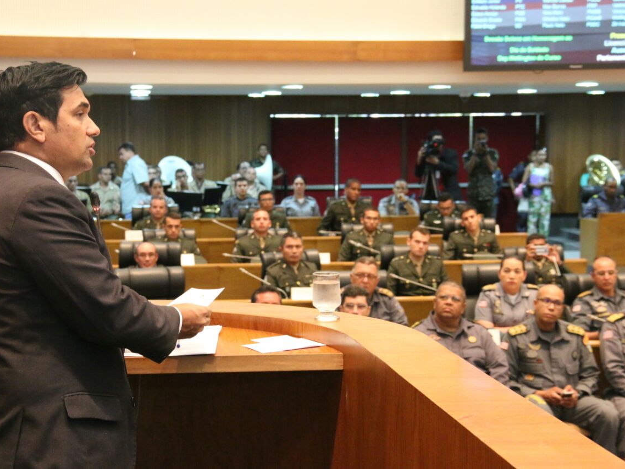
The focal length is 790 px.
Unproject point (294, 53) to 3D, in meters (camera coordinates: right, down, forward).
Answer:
(-0.18, -1.76, 7.73)

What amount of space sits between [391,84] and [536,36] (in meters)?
1.48

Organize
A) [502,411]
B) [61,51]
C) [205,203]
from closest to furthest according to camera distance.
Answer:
[502,411]
[61,51]
[205,203]

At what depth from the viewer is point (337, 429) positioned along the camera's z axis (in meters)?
1.90

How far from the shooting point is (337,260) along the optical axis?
7.93m

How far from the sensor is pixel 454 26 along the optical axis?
7991 millimetres

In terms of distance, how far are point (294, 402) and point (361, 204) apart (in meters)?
7.44

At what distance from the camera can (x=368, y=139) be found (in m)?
13.4

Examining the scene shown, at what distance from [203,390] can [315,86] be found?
669 centimetres

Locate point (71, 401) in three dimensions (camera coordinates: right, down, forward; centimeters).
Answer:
(-40, 27, 130)

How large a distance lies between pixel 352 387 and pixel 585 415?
2.62m

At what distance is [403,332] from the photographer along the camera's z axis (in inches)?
70.3

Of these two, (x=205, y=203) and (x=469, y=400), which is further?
(x=205, y=203)

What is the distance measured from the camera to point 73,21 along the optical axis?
24.7ft

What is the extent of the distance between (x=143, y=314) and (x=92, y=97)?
11.7 m

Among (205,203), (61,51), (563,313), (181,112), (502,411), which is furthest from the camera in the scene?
(181,112)

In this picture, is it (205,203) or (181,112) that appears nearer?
(205,203)

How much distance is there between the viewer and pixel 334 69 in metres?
8.01

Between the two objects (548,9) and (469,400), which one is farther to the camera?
(548,9)

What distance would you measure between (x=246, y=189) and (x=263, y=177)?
7.38ft

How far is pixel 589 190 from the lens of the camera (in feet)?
40.6

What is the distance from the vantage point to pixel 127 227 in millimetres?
8962

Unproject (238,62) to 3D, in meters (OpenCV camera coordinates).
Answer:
(-0.73, -1.71, 7.88)
